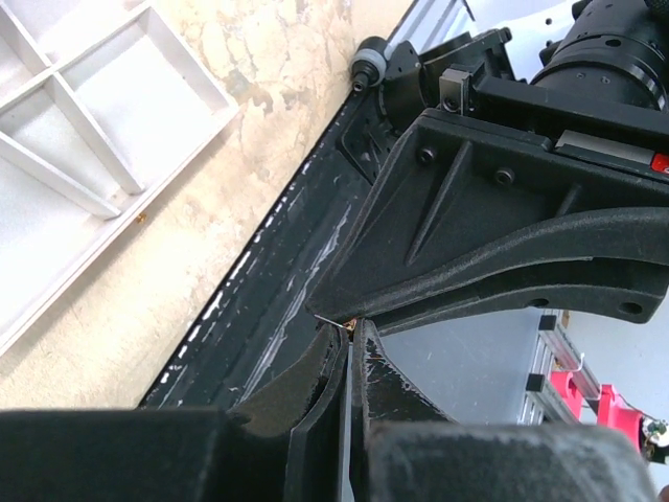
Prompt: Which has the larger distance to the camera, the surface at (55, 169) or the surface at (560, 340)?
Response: the surface at (560, 340)

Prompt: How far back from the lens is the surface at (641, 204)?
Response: 12.6 centimeters

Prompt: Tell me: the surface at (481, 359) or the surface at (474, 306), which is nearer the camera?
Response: the surface at (474, 306)

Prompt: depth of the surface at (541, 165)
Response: 13.9 centimeters

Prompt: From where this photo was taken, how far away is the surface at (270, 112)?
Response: 40.4 centimeters

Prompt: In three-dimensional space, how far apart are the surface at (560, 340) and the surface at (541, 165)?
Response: 71.1 centimeters

